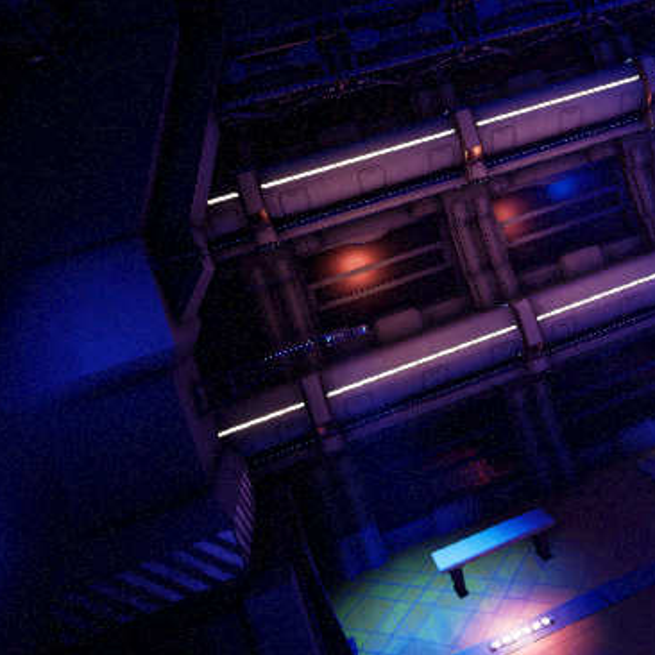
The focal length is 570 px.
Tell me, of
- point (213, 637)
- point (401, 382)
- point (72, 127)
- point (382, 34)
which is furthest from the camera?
point (401, 382)

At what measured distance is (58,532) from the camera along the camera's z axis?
1124 centimetres

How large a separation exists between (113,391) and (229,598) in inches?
139

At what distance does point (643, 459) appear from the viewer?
14.0 m

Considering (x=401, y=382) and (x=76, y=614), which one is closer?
(x=76, y=614)

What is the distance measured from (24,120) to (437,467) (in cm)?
1130

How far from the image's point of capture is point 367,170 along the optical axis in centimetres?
1229

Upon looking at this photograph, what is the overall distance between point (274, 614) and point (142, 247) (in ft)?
18.5

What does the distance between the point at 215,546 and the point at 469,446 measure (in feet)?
23.8

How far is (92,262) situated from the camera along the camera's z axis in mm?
8783

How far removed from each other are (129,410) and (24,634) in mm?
3375

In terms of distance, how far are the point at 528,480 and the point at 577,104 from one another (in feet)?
30.1

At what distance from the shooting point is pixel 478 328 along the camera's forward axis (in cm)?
1291

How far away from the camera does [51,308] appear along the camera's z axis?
8.81 meters

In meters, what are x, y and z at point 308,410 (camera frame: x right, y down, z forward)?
(-0.33, 1.66, 12.68)

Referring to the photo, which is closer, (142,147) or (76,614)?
(142,147)

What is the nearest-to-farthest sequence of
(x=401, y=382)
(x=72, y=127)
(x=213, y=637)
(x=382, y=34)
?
(x=72, y=127) < (x=213, y=637) < (x=382, y=34) < (x=401, y=382)

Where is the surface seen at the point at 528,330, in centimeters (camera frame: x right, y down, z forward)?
(463, 1, 1283)

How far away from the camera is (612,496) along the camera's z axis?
1302cm

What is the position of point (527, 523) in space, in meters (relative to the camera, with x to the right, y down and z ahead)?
(4.08, 3.84, 11.92)

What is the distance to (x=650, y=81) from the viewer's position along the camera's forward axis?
1246 centimetres

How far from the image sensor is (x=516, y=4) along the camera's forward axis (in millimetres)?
9828

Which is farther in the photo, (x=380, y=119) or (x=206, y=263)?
(x=380, y=119)
